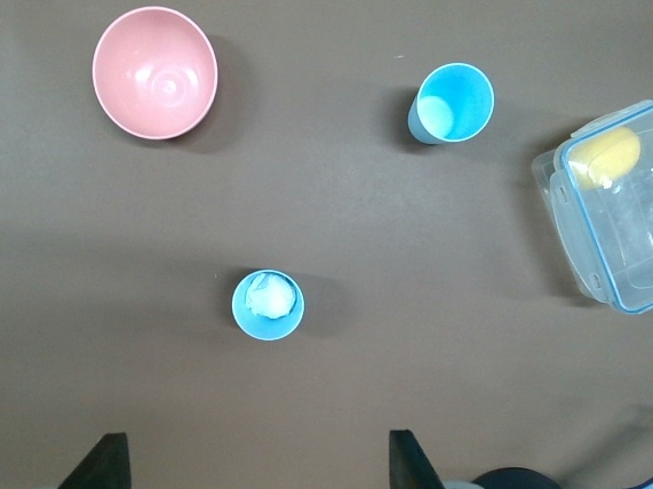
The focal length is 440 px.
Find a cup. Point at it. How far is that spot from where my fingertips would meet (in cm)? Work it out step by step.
Where the fingertips would meet: at (260, 437), depth ≈ 16.4 cm
Cup: at (453, 103), depth ≈ 49.6 cm
Forward = object depth − fingertip depth = 49.6 − 16.4 = 33.2 cm
Right of the fingertips ≈ 19.5 cm
Down from the fingertips ≈ -25.5 cm
Distance = √(forward² + right² + down²) = √(33.2² + 19.5² + (-25.5)²) = 46.2 cm
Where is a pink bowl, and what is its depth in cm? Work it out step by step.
Pixel: (153, 67)
Edge pixels: (93, 73), (216, 73)
Apparent size = 216 − 93 = 123 px
Real size ≈ 12.9 cm
Depth = focal length × real size ÷ apparent size = 440 × 12.9 ÷ 123 = 46.1 cm
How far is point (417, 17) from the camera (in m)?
0.50
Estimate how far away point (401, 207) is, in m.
0.53
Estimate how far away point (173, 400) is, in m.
0.57
